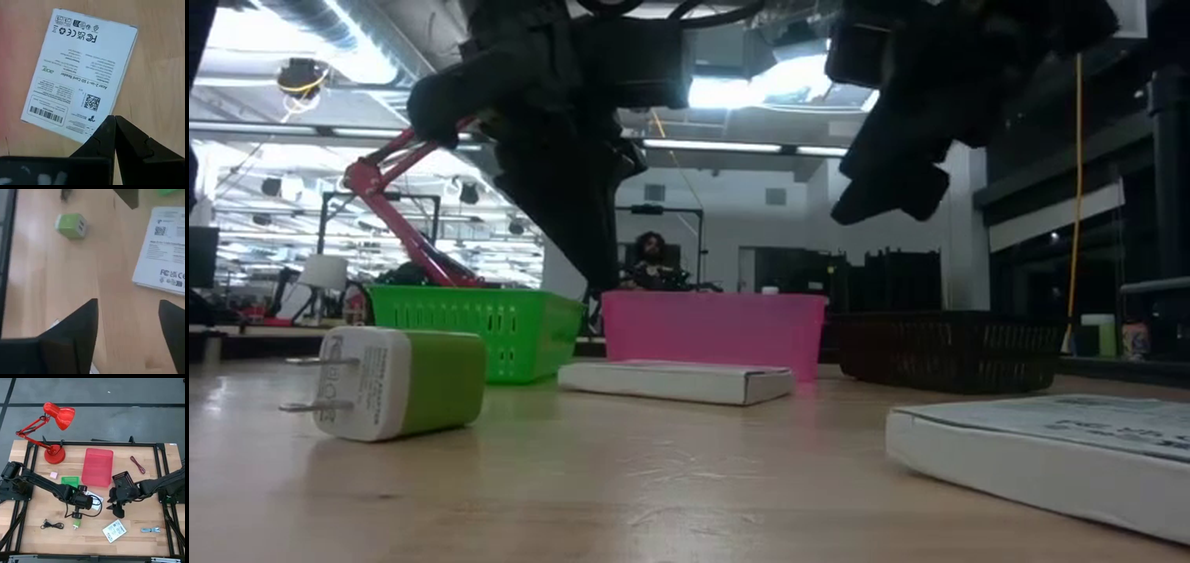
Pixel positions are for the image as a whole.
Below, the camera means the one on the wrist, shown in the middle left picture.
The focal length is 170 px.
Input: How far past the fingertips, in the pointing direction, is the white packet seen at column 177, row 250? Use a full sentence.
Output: Along the gripper's pointing direction, the white packet seen at column 177, row 250 lies ahead of the fingertips by 0.103 m.
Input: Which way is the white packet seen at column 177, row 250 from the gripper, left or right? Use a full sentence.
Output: The lateral correction needed for the white packet seen at column 177, row 250 is to the right.
